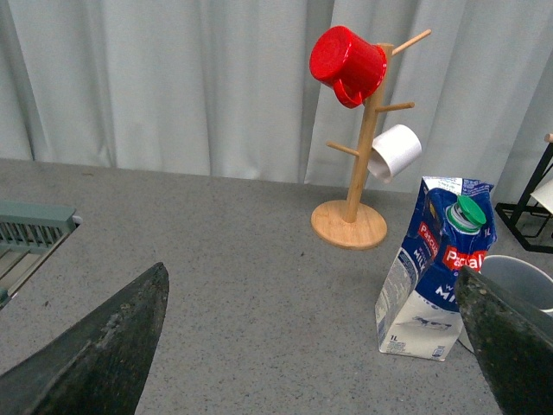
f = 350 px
- So is the cup at (519, 277) left of the fingers, or right of them?
- Hmm, right.
- The milk at (436, 267), left or right of the fingertips, and how much? A rough figure will do.
- 136 millimetres right, approximately.
- How far from the camera would you say the milk at (436, 267) is? A rough figure will do.
- The depth is 309 millimetres.
- How far ahead of your fingertips is the cup at (519, 277), counting only the way the gripper faces? A rough figure will do.
- Close to 233 millimetres.
